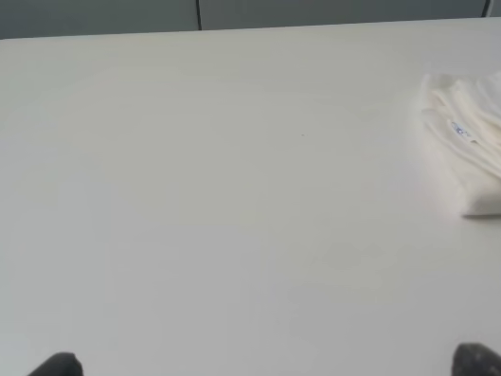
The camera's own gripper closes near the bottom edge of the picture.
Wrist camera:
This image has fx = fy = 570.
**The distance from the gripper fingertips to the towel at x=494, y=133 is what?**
Close to 43.1 cm.

